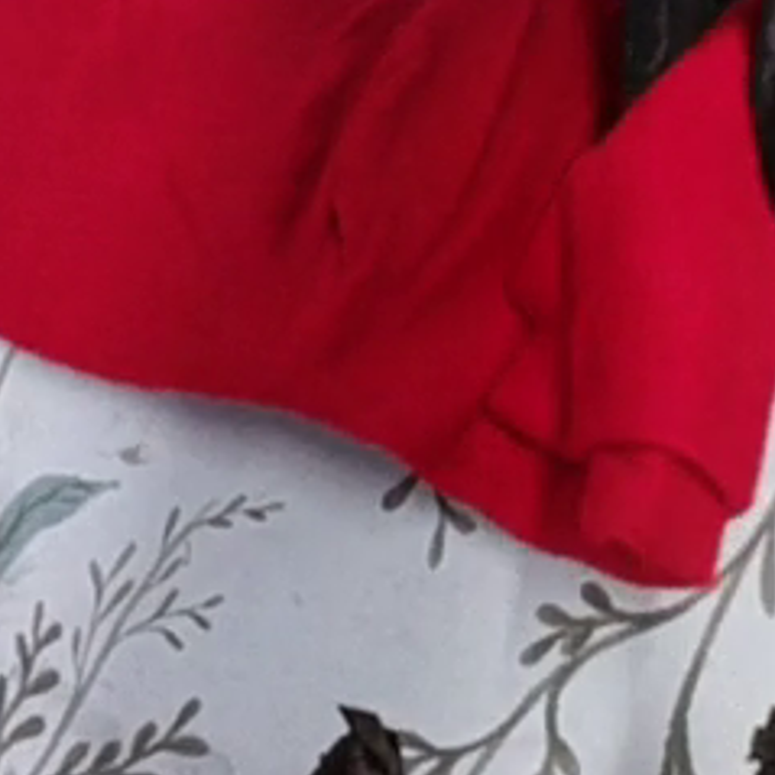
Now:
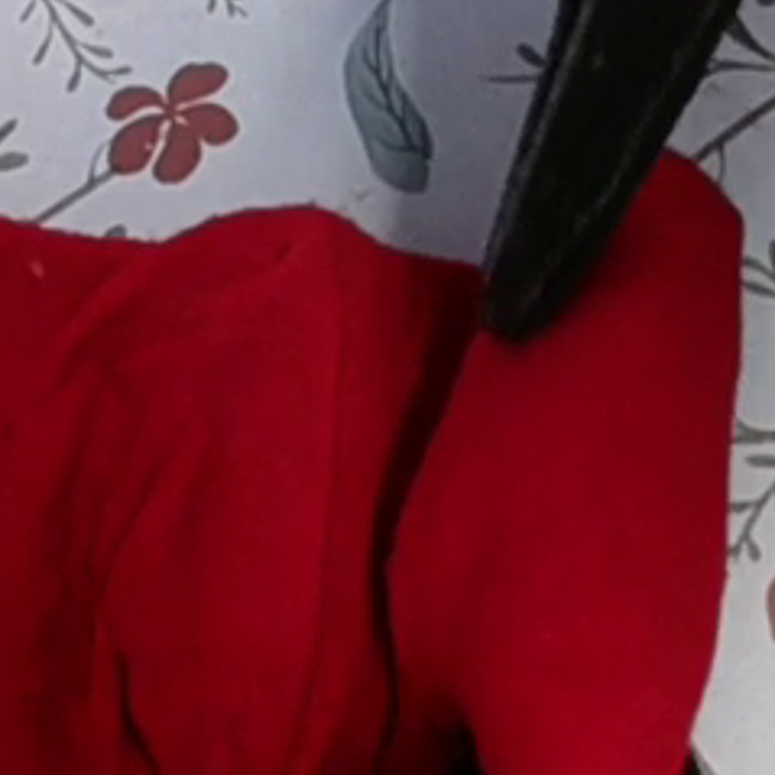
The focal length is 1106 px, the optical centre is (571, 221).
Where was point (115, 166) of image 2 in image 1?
hidden
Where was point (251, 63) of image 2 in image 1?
out of view
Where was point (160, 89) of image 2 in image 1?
out of view
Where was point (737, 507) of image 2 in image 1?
out of view
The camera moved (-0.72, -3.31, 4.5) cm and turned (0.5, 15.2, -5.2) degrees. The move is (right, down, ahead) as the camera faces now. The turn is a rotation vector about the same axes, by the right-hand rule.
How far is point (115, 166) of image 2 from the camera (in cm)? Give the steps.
In image 1: hidden, so can't triangulate
Estimated depth ≈ 13.0 cm
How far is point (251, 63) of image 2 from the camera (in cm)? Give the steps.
In image 1: out of view, so can't triangulate
Estimated depth ≈ 13.9 cm
